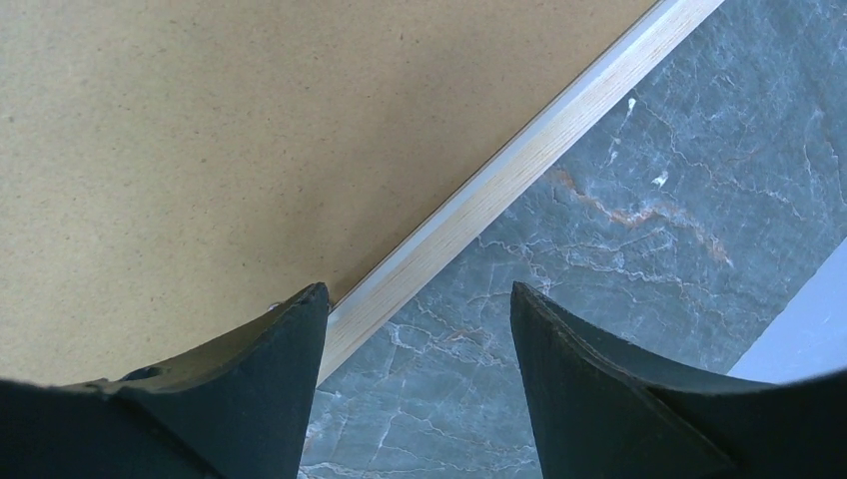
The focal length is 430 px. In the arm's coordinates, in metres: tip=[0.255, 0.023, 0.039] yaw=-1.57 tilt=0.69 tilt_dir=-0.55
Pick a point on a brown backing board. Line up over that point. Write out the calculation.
Brown backing board: at (239, 139)
Going straight down, the gripper lands at: (402, 275)
Offset right in the image ≈ -0.051 m
Offset up in the image ≈ 0.051 m
Image right, in the arm's axes = (cos(yaw), sin(yaw)) = (cos(-1.57), sin(-1.57)) = (0.001, -1.000)
Image up, in the arm's axes = (-sin(yaw), cos(yaw)) = (1.000, 0.001)
Move = offset right × image right + offset up × image up = -0.051 × (0.001, -1.000) + 0.051 × (1.000, 0.001) = (0.051, 0.051) m
Target = tip + move = (0.255, 0.023) + (0.051, 0.051) = (0.306, 0.074) m
Length of the move = √(0.051² + 0.051²) = 0.072 m
Lined up already (within 0.02 m)? 0.072 ≥ 0.02, so no
